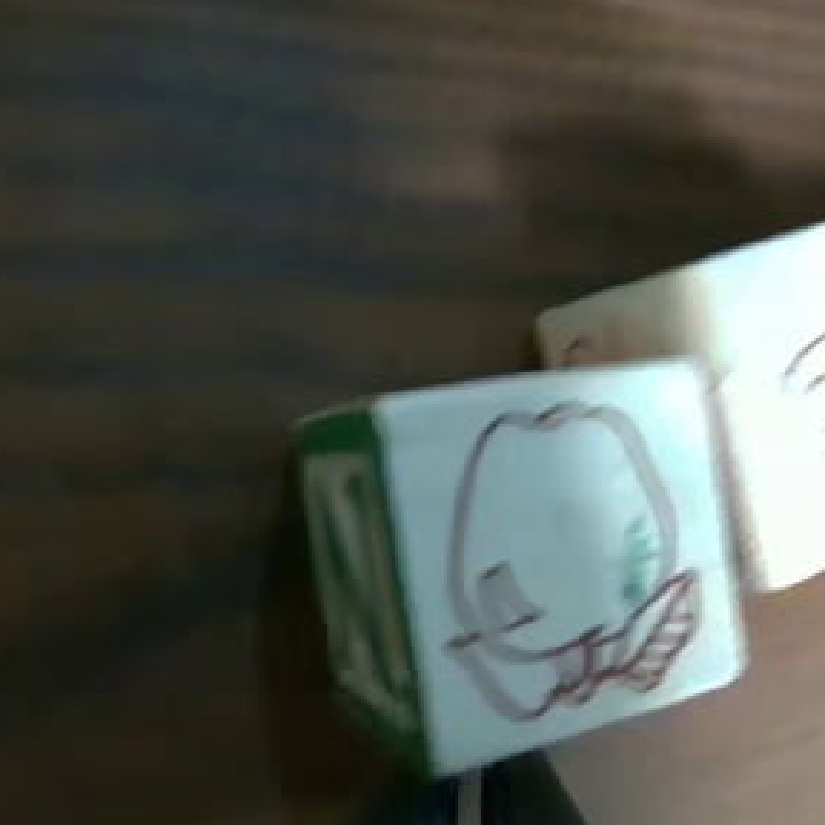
Input: What width must the gripper clear to close on the block at column 511, row 494, in m?
Output: approximately 0.038 metres
